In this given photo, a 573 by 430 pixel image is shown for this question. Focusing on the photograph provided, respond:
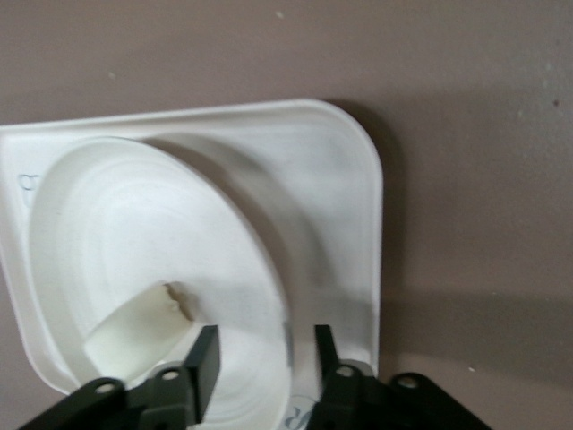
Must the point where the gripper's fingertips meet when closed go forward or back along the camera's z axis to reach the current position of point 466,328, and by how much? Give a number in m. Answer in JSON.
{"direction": "back", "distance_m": 0.020}

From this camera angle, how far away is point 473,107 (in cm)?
12.4

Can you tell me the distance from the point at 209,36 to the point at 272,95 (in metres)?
0.045

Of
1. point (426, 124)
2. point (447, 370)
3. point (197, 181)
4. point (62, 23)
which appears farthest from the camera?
point (62, 23)

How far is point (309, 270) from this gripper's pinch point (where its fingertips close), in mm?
40

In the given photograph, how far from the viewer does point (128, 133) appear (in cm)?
20.3

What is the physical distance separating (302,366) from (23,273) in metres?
0.265

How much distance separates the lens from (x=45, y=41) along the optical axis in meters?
0.218

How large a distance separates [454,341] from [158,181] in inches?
6.66

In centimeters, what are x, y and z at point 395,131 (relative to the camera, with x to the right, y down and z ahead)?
(4.2, -3.4, 13.8)

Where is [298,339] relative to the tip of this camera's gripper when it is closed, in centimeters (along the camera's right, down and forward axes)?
(1.6, 0.6, 2.0)

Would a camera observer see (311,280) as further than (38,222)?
No

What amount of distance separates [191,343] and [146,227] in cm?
7.8

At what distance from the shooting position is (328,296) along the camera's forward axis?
0.552 feet

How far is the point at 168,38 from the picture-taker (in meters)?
0.176

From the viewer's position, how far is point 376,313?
0.157m

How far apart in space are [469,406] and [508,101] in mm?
129

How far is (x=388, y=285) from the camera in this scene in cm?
15.5

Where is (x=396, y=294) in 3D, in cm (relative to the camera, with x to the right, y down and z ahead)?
(4.8, 3.5, 15.5)

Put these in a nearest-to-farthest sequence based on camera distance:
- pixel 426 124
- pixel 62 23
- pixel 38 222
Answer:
pixel 426 124, pixel 62 23, pixel 38 222

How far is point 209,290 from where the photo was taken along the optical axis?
0.201 m

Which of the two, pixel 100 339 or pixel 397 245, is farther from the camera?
pixel 100 339

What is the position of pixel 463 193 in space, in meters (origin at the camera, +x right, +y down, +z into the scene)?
(0.067, -0.009, 0.132)

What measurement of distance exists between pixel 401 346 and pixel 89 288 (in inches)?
8.52

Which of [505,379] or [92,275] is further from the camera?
[92,275]

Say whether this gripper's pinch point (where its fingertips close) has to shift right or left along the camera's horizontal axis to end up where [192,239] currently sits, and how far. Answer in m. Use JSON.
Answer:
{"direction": "left", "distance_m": 0.044}

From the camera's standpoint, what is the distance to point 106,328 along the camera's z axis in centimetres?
18.5
